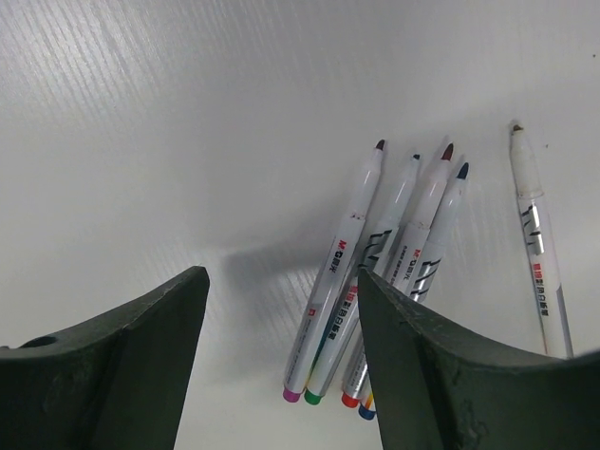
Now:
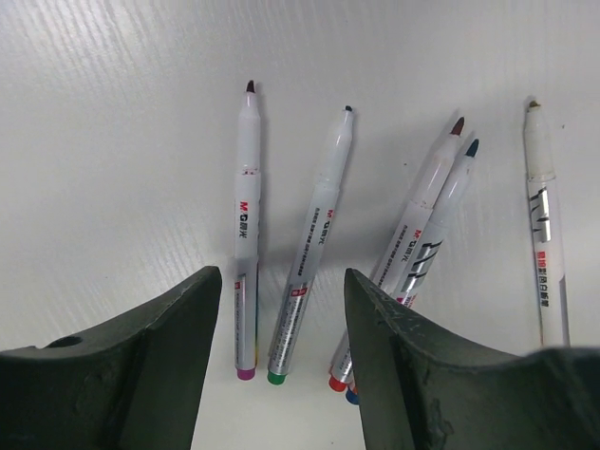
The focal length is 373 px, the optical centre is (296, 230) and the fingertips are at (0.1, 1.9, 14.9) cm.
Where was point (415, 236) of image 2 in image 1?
[415, 256]
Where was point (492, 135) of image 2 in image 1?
[480, 157]
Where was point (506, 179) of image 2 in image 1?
[497, 197]
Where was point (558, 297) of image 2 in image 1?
[557, 306]
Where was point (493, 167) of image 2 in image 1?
[484, 186]
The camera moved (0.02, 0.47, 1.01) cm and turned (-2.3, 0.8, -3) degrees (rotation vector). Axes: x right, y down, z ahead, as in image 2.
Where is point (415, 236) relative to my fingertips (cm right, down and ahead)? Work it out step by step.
In image 1: (415, 256)
Lens distortion: small
Without the rotation = (415, 256) rotated by (2.3, -0.8, 3) degrees = (408, 247)
Parallax in y = 247 - 236 = 11 px
Pixels from centre = 247 - 230 = 17 px
Depth = (focal length * move down - pixels from centre * move ahead) / parallax = (373 * 0.47 - 17 * 1.01) / 11 = (175.31 - 17.17) / 11 = 158.14 / 11 = 14.4 cm
Right of the camera = (x - centre x) * depth / focal length = (415 - 296) * 14.4 / 373 = 4.6 cm
Down from the camera = (y - centre y) * depth / focal length = (236 - 230) * 14.4 / 373 = 0.2 cm
From the fingertips = (right, down, depth) - fingertips = (4.6, 0.2, 14.4) - (0.1, 1.9, 14.9) = (4.5, -1.7, -0.5) cm
Between the fingers? maybe
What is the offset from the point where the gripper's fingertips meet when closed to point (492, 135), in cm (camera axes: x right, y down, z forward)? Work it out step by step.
In image 1: (480, 157)
Lens distortion: small
Without the rotation = (480, 157) rotated by (2.3, -0.8, 3) degrees = (479, 152)
Parallax in y = 152 - 135 = 17 px
Pixels from centre = 152 - 230 = -78 px
Depth = (focal length * move down - pixels from centre * move ahead) / parallax = (373 * 0.47 - (-78) * 1.01) / 17 = (175.31 - (-78.78)) / 17 = 254.09 / 17 = 14.9 cm
Right of the camera = (x - centre x) * depth / focal length = (492 - 296) * 14.9 / 373 = 7.8 cm
Down from the camera = (y - centre y) * depth / focal length = (135 - 230) * 14.9 / 373 = -3.8 cm
From the fingertips = (right, down, depth) - fingertips = (7.8, -3.8, 14.9) - (0.1, 1.9, 14.9) = (7.7, -5.7, 0.0) cm
Between the fingers? no
